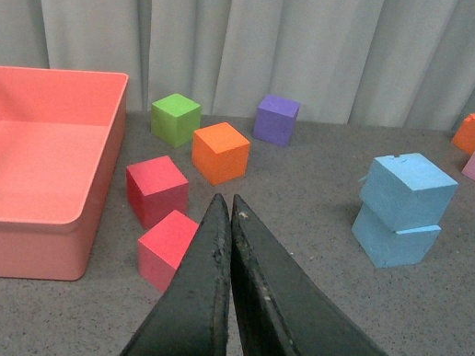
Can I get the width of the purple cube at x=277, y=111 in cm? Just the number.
6.4
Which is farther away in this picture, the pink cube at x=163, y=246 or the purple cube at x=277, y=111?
purple cube
